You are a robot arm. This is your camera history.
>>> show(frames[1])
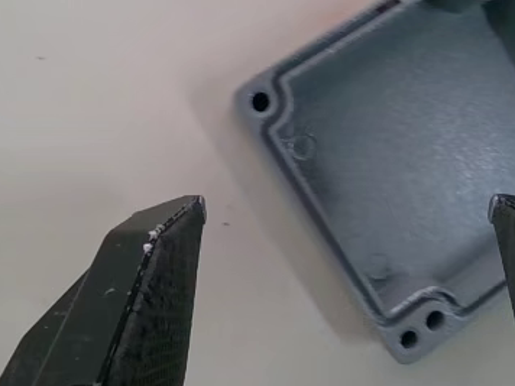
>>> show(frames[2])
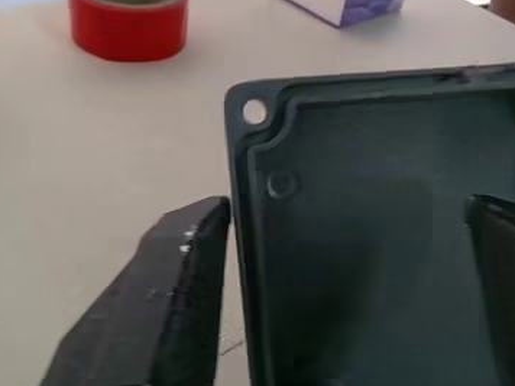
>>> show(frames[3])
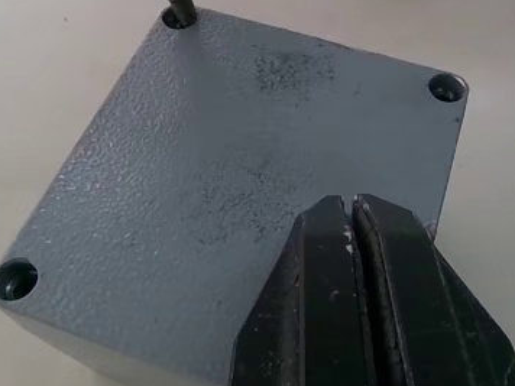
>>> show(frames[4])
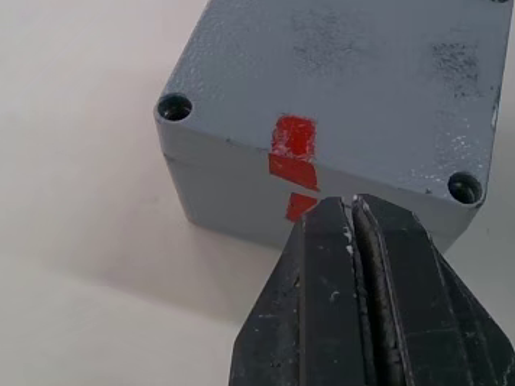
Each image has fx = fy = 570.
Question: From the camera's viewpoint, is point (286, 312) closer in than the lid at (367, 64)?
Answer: Yes

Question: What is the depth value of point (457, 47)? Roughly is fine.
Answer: About 140 mm

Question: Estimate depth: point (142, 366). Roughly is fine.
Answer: About 159 mm

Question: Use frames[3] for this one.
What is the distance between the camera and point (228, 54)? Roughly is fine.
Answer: About 125 mm

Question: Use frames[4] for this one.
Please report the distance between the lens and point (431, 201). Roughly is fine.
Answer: About 122 mm

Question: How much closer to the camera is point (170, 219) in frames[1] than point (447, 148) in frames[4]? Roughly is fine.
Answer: 42 mm

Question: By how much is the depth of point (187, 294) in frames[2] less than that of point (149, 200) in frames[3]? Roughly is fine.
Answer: 40 mm

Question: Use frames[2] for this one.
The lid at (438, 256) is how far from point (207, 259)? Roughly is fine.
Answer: About 48 mm

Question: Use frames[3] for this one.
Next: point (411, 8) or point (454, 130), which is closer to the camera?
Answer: Point (454, 130)

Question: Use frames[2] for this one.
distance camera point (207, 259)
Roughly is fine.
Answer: About 81 mm

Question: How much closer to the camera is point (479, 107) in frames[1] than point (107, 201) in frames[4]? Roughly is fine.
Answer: 42 mm

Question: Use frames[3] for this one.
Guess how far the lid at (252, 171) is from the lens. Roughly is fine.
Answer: About 111 mm

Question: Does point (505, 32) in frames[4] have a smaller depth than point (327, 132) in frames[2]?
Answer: No

